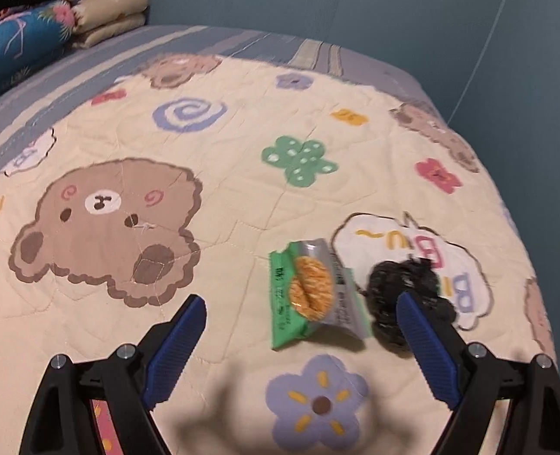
### Now determine: point (x=439, y=276) or point (x=467, y=353), which is farther from the camera?
a. point (x=467, y=353) b. point (x=439, y=276)
b

### Now determine: point (x=210, y=223) or point (x=258, y=94), which is farther from the camera?
a. point (x=258, y=94) b. point (x=210, y=223)
a

### Now determine: point (x=476, y=361) or point (x=206, y=417), which is farther from the camera?
a. point (x=476, y=361) b. point (x=206, y=417)
b

### What's the distance to point (x=436, y=260) from the camera position?
a. 0.254m b. 0.131m
a

### Give the 3D distance separating point (x=206, y=417) and point (x=210, y=223).
a. 0.369m b. 0.170m c. 0.804m
b

